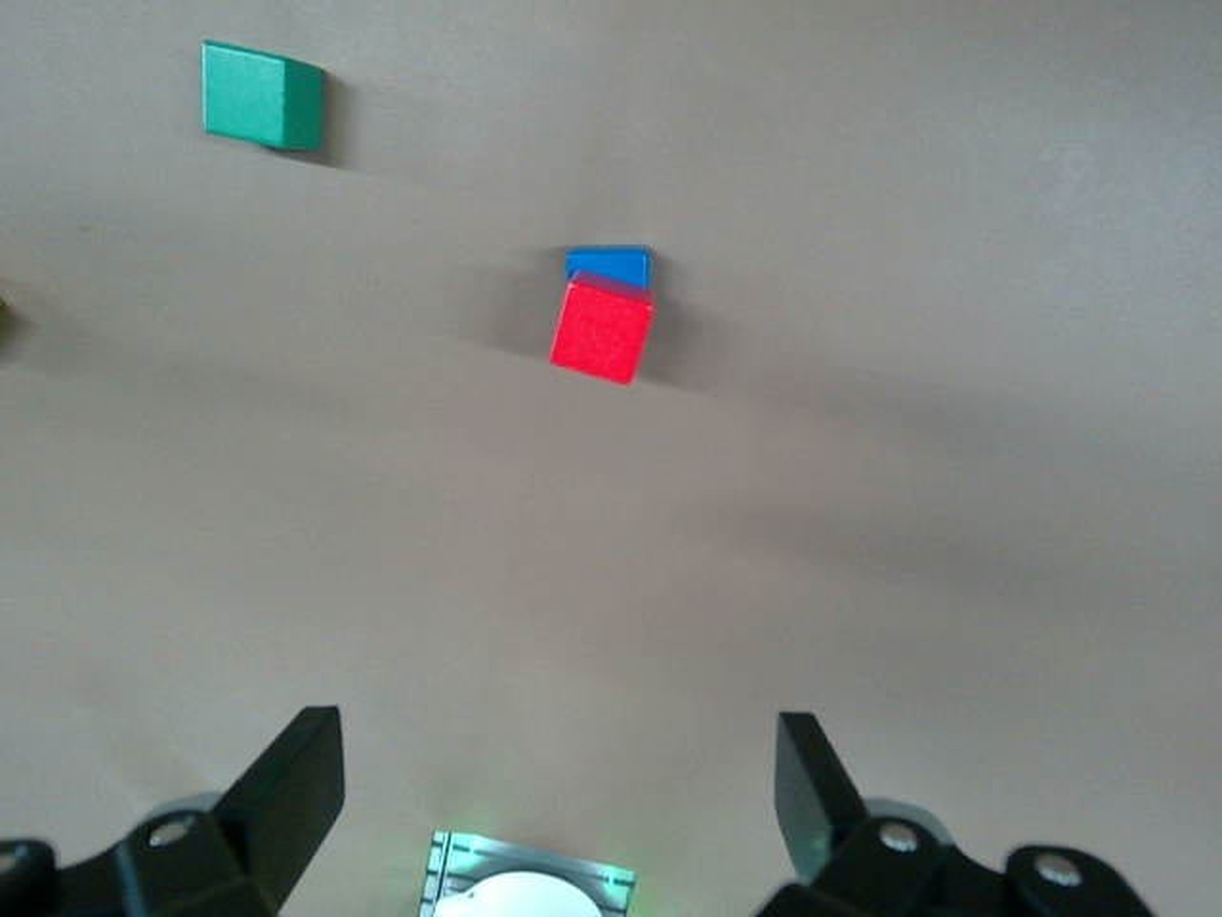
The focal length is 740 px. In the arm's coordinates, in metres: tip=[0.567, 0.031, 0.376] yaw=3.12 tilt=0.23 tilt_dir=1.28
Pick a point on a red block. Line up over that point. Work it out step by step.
Red block: at (604, 331)
Where the gripper would land: (627, 368)
Offset right in the picture ≈ -0.009 m
Offset up in the picture ≈ 0.043 m
Picture right, in the arm's axes = (cos(yaw), sin(yaw)) = (cos(3.12), sin(3.12)) = (-1.000, 0.022)
Picture up, in the arm's axes = (-sin(yaw), cos(yaw)) = (-0.022, -1.000)
Move = offset right × picture right + offset up × picture up = -0.009 × (-1.000, 0.022) + 0.043 × (-0.022, -1.000) = (0.008, -0.043) m
Goal = tip + move = (0.567, 0.031) + (0.008, -0.043) = (0.575, -0.012) m
Distance to move = √(0.008² + (-0.043)²) = 0.044 m
Lined up to begin with (within 0.02 m)? 0.044 ≥ 0.02, so no
